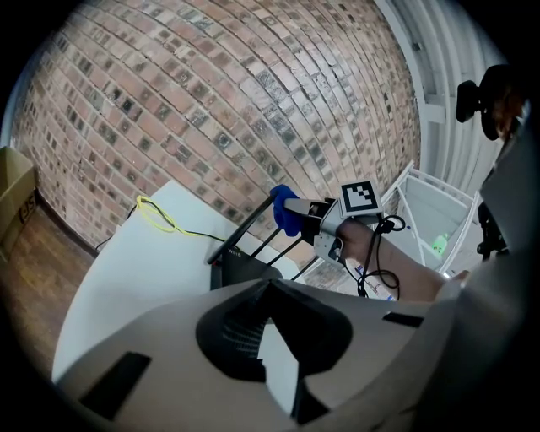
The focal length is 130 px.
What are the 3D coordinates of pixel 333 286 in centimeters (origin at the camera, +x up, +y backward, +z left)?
(-97.3, -144.0, -86.0)

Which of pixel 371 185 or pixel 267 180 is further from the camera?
pixel 267 180

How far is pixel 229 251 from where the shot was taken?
30.3 cm

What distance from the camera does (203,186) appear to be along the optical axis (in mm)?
434

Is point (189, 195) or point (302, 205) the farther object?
point (189, 195)

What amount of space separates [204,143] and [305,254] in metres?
0.851

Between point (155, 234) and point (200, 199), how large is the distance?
0.266 metres

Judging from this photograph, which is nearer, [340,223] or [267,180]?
[340,223]

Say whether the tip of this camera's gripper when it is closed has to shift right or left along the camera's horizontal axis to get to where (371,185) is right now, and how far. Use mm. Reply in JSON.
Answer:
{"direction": "right", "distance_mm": 163}

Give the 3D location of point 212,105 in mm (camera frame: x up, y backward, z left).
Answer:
(338, -309, 178)

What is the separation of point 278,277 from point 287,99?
0.620 metres

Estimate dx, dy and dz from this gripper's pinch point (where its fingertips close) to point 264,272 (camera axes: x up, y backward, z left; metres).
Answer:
(-0.124, -0.244, 0.020)

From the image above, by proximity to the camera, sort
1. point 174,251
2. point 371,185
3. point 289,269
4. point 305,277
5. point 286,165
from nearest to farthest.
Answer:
1. point 371,185
2. point 174,251
3. point 286,165
4. point 289,269
5. point 305,277

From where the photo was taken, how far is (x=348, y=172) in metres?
0.597

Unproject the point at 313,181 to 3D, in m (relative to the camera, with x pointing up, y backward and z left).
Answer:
(0.146, -0.563, -0.208)

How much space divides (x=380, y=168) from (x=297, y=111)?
2.268ft

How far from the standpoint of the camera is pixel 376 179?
697 millimetres

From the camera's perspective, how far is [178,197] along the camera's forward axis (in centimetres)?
35.0

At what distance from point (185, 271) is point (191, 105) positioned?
46.5 cm

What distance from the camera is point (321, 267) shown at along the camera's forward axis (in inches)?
40.72

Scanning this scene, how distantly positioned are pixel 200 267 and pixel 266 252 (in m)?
0.375

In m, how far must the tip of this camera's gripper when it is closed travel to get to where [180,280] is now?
0.199

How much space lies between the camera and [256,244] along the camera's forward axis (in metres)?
0.571

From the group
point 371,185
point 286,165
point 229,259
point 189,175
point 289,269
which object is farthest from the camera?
point 289,269

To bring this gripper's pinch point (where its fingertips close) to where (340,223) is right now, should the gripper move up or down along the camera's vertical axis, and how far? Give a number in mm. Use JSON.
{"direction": "up", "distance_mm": 37}

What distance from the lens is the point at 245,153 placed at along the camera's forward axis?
0.420m

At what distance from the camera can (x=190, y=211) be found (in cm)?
35.5
